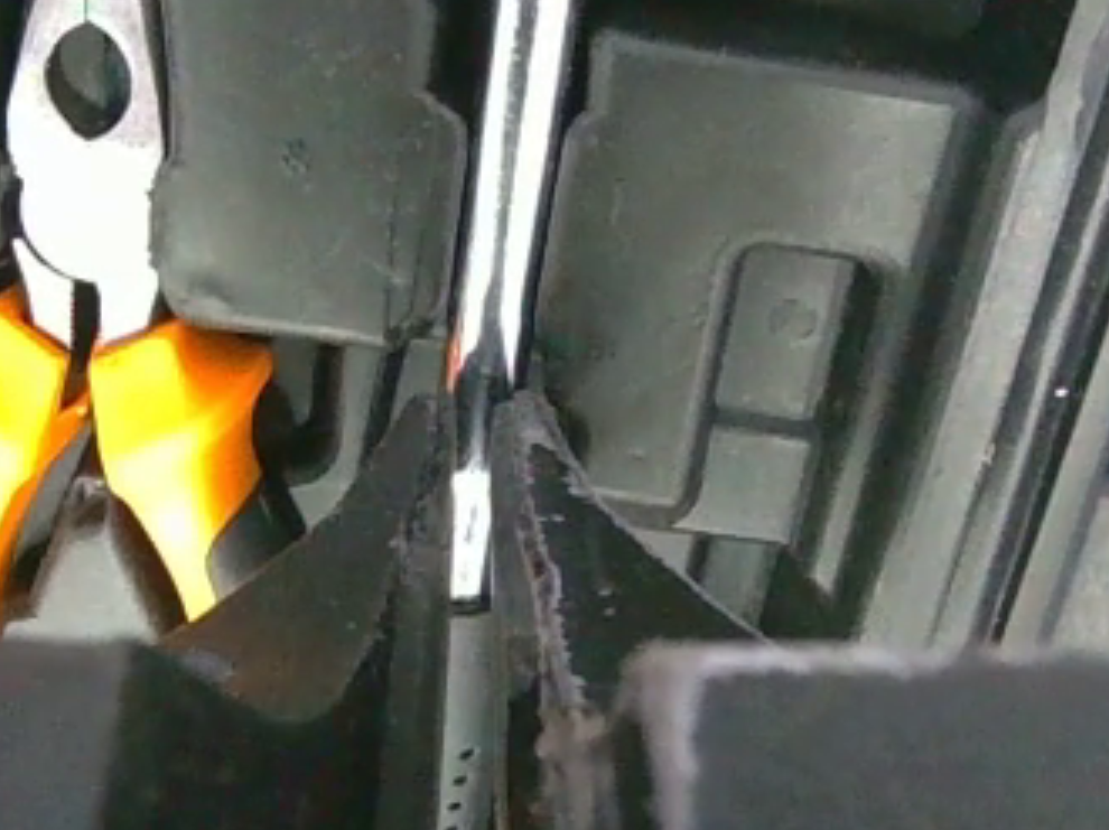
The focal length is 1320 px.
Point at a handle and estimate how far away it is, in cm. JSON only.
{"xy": [173, 388], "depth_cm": 14.9}
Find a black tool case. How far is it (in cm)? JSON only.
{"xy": [1053, 280], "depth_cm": 13.3}
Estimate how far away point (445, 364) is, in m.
0.144
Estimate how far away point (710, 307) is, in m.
0.141
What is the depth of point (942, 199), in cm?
13.3
